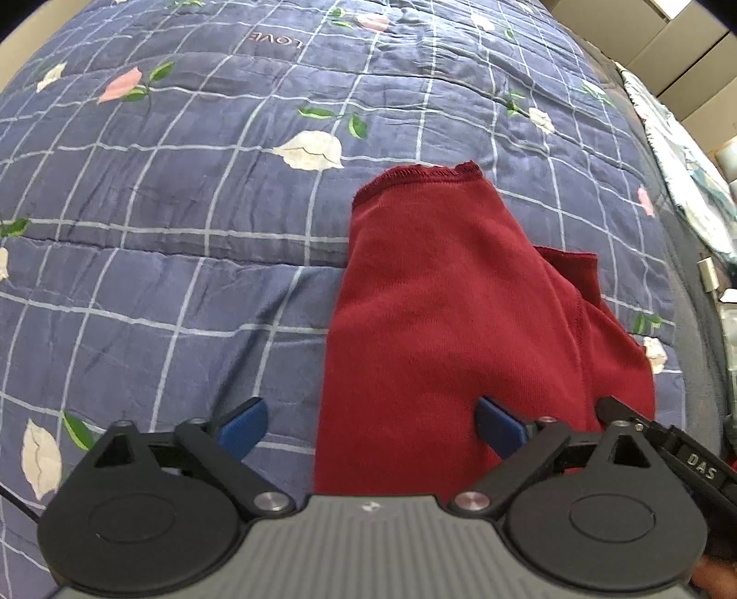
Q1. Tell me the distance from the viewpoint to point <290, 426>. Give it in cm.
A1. About 18.1 centimetres from the camera.

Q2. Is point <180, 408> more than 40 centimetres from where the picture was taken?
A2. No

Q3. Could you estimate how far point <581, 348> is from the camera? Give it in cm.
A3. Its depth is about 19.4 centimetres.

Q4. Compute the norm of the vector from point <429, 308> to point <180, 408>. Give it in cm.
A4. It comes to 14.5 centimetres.

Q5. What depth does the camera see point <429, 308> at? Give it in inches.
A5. The camera is 6.1 inches from point <429, 308>.

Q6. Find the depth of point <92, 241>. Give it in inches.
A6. Roughly 6.9 inches from the viewpoint.

